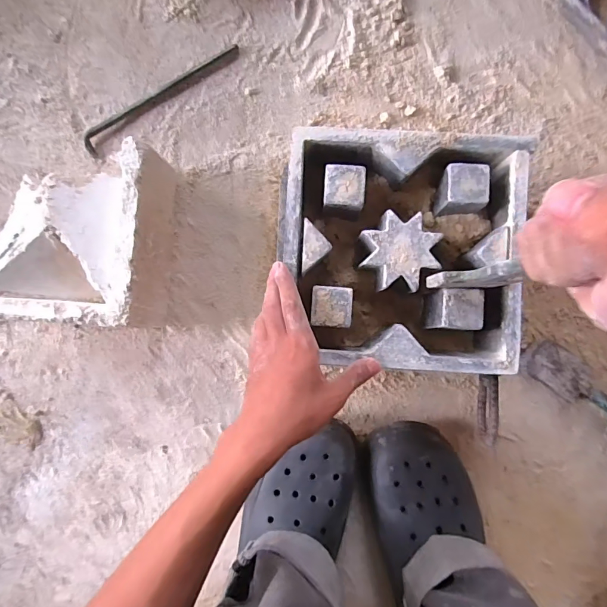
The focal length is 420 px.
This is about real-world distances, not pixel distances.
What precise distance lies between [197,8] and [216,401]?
1.642 ft

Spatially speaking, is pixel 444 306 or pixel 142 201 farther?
pixel 142 201

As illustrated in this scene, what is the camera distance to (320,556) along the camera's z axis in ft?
1.252

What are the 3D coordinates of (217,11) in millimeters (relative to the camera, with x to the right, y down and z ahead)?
(-109, -373, 530)

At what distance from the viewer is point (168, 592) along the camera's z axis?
0.282 m

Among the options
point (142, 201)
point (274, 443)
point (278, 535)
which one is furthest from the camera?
point (142, 201)

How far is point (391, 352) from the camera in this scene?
1.297 feet

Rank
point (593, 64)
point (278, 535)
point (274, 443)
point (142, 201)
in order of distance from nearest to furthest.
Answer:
point (274, 443)
point (278, 535)
point (142, 201)
point (593, 64)

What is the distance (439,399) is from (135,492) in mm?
400

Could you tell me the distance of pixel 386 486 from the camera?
1.492ft

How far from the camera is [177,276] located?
0.524 meters

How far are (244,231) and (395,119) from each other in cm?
24.0

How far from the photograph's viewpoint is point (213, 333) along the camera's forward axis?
52.9 cm

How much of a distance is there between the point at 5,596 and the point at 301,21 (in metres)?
0.824

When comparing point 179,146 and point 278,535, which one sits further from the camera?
point 179,146

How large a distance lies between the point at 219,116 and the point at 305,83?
0.118m

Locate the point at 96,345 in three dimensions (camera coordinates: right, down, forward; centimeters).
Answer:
(-26.3, 5.4, 52.9)

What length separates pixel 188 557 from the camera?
0.940 feet

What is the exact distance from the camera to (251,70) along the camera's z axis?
0.534m

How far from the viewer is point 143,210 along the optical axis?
445mm

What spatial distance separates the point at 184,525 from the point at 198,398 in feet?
0.801

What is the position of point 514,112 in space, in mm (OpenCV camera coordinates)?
(264, -239, 521)
